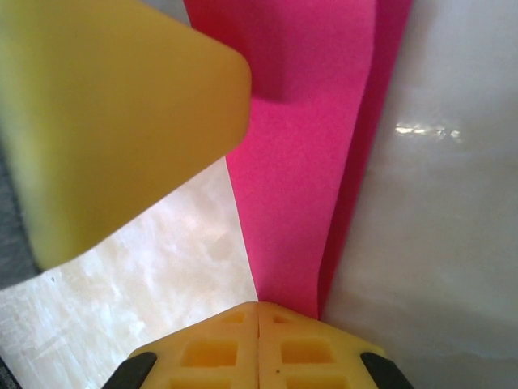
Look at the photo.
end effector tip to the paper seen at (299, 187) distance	4.3 centimeters
